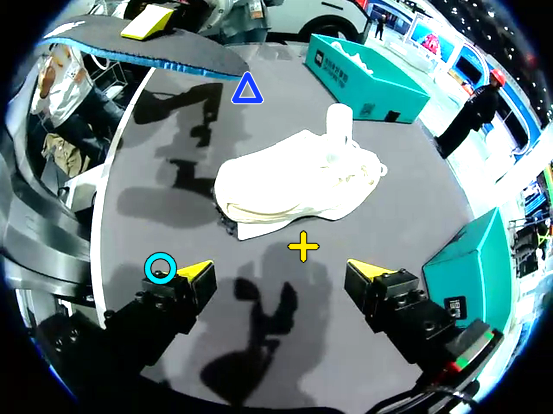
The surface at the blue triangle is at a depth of 44.5 centimeters.
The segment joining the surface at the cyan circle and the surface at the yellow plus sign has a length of 23.0 centimeters.
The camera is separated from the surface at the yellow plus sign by 27.2 centimeters.
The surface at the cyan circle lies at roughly 22.6 centimeters from the camera.
